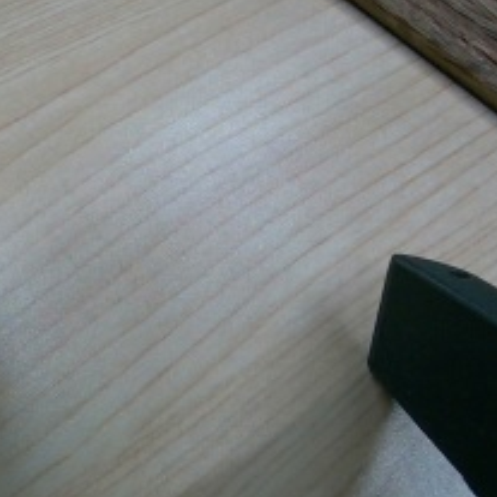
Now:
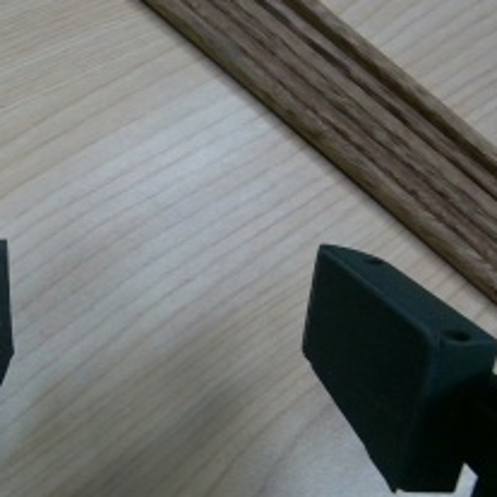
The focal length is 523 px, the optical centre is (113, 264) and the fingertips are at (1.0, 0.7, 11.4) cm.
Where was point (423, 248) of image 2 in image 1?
out of view
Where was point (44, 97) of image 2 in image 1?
[131, 26]
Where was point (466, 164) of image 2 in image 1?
out of view
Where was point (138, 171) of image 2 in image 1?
[250, 112]
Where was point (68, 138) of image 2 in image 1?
[164, 72]
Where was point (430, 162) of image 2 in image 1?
out of view
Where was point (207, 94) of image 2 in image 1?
[325, 24]
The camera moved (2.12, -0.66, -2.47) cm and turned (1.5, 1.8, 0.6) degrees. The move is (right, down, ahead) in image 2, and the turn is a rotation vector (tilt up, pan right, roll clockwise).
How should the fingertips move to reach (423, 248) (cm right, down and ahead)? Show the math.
Match in image 1: out of view, so can't triangulate
Estimated depth: about 14.4 cm
Right of the camera = (x - centre x) * depth / focal length = (423 - 113) * 14.4 / 523 = 8.5 cm
Down from the camera = (y - centre y) * depth / focal length = (248 - 264) * 14.4 / 523 = -0.4 cm
From the fingertips = (right, down, depth) - fingertips = (8.5, -0.4, 14.4) - (1.0, 0.7, 11.4) = (7.5, -1.1, 3.0) cm
Between the fingers? no
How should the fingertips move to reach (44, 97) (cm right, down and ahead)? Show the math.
Match in image 1: (131, 26)
Lens distortion: small
With the camera's turn undone = (131, 26) rotated by (-1.5, -1.8, -0.6) degrees = (112, 42)
Disparity in x = 112 - 44 = 68 px
Pixels from centre = 112 - 113 = -1 px
Depth = (focal length * move right - pixels from centre * move ahead) / disparity = (523 * 2.12 - (-1) * (-2.47)) / 68 = (1108.76 - 2.47) / 68 = 1106.29 / 68 = 16.3 cm
Right of the camera = (x - centre x) * depth / focal length = (44 - 113) * 16.3 / 523 = -2.2 cm
Down from the camera = (y - centre y) * depth / focal length = (97 - 264) * 16.3 / 523 = -5.2 cm
From the fingertips = (right, down, depth) - fingertips = (-2.2, -5.2, 16.3) - (1.0, 0.7, 11.4) = (-3.2, -5.9, 4.9) cm
Between the fingers? no
